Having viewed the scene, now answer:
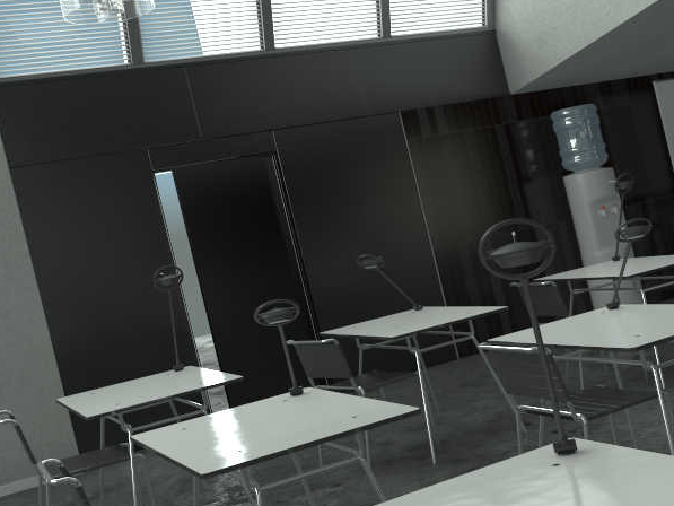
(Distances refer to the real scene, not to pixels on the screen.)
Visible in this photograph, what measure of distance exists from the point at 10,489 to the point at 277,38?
11.7 feet

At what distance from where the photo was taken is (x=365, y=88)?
7.63 m

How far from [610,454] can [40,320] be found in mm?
4849

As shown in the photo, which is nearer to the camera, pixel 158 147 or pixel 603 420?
pixel 603 420

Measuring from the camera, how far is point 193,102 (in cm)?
706

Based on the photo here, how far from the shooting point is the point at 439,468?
15.8 ft

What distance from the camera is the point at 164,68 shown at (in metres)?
6.98

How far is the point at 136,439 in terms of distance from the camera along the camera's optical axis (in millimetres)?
3481

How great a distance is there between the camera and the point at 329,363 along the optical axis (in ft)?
16.5

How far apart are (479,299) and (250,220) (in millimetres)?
2004

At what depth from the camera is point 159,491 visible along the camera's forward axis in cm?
551

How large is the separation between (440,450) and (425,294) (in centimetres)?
268

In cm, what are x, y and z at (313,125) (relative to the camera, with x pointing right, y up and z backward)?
(-18, 95, -744)

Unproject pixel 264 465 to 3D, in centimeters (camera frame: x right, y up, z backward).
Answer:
(-40, -118, -561)

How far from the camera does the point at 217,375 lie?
15.5 feet

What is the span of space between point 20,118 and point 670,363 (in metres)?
4.61

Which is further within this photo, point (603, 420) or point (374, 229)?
point (374, 229)

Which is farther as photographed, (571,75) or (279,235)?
(571,75)

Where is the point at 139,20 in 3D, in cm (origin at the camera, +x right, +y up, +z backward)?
(-135, 159, -689)

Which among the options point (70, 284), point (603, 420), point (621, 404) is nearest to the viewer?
point (621, 404)

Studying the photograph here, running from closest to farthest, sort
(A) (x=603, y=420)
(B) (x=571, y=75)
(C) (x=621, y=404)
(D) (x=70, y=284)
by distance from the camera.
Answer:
(C) (x=621, y=404) → (A) (x=603, y=420) → (D) (x=70, y=284) → (B) (x=571, y=75)

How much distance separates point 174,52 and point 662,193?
447 cm

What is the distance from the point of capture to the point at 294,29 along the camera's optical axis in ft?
24.4
